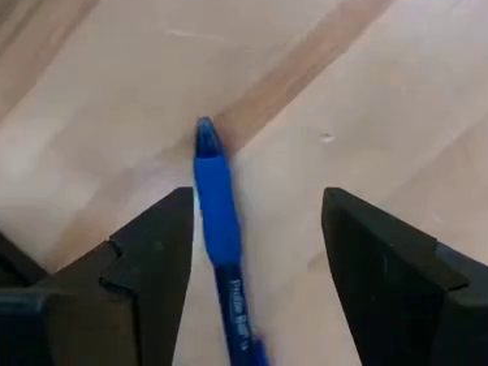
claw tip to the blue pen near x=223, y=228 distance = 2 centimetres.
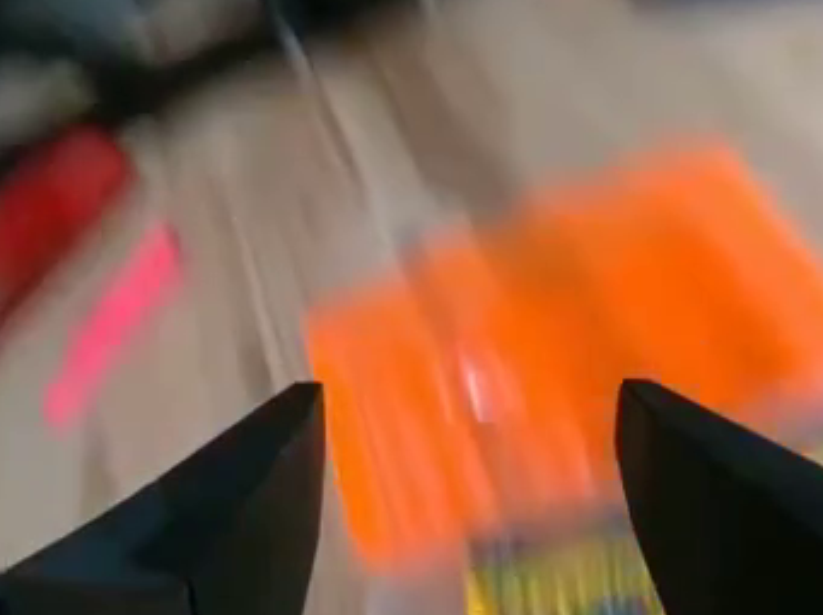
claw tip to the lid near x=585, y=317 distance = 27 centimetres.
